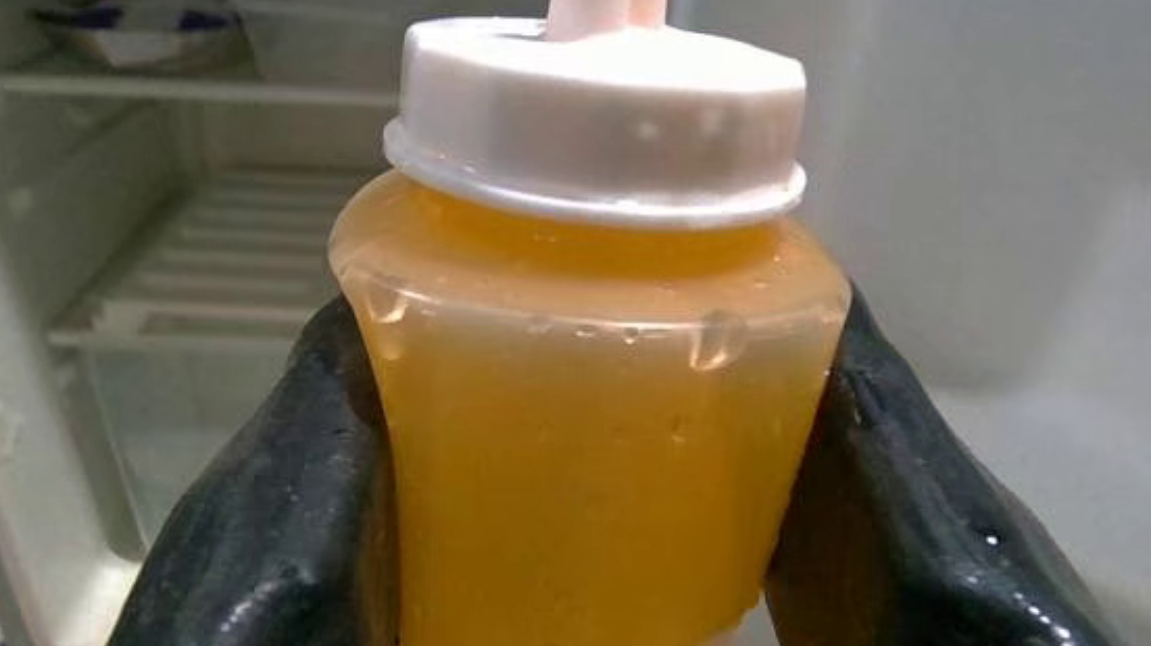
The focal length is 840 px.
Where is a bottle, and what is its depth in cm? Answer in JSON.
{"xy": [601, 317], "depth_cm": 5.9}
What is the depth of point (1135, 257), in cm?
24.1
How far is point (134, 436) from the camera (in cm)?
60.0
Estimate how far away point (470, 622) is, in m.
0.071
